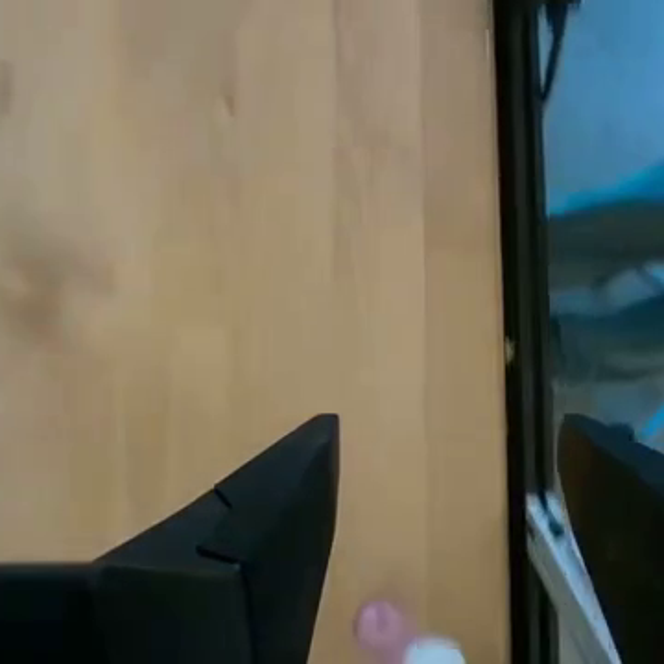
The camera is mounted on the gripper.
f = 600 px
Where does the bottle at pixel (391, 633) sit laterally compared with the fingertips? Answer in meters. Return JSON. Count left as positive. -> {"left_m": 0.011}
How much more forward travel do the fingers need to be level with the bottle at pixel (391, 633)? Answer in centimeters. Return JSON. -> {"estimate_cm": 12.2}
